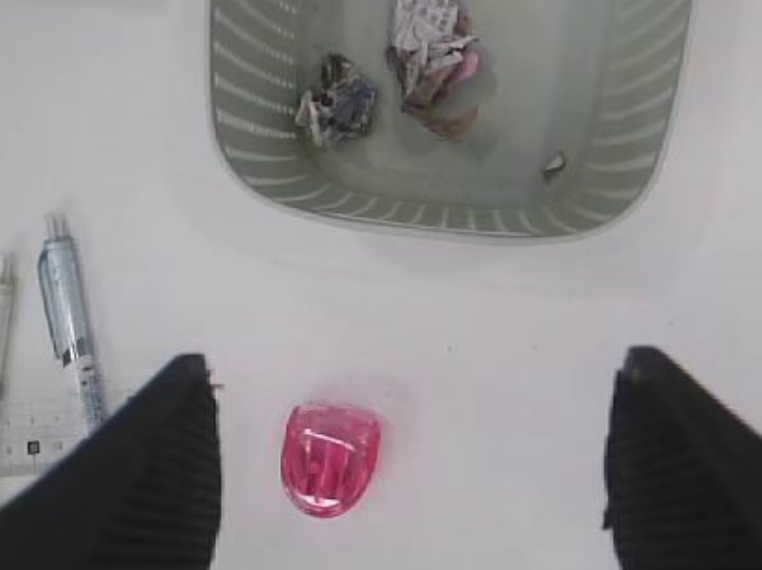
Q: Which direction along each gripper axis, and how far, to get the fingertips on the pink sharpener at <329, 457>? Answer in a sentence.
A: The TCP reaches the pink sharpener at <329, 457> after a tool-frame translation of 3 centimeters to the left, 17 centimeters down and 18 centimeters forward.
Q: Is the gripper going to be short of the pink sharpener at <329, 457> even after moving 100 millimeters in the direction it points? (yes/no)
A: Yes.
